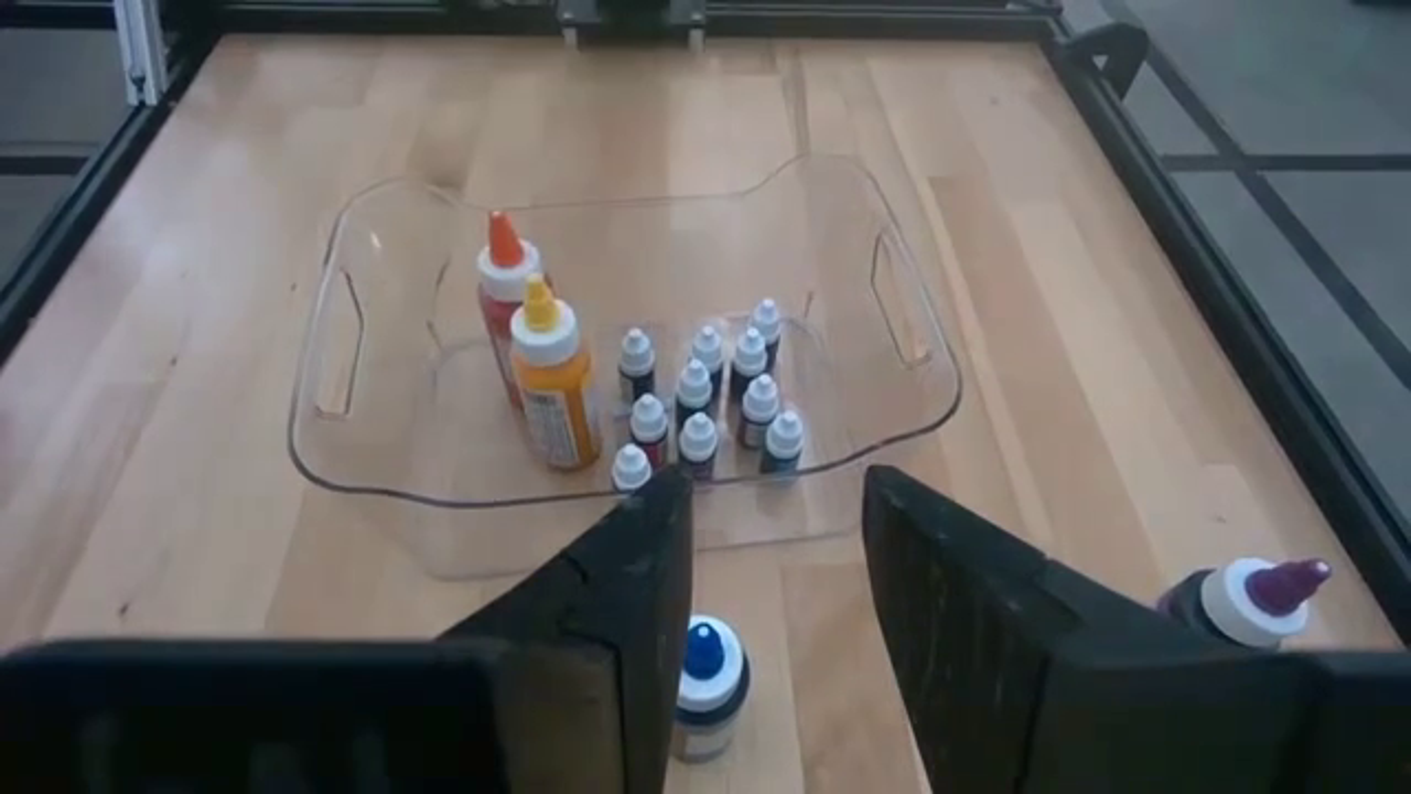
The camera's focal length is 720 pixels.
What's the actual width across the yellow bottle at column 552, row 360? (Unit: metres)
0.032 m
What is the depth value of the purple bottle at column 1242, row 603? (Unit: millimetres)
252 mm
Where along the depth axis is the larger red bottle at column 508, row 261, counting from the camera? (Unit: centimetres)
31.5 cm
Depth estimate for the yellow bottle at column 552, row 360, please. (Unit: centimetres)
30.1 cm
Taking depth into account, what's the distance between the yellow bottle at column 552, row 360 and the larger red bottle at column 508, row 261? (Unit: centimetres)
5.2 cm
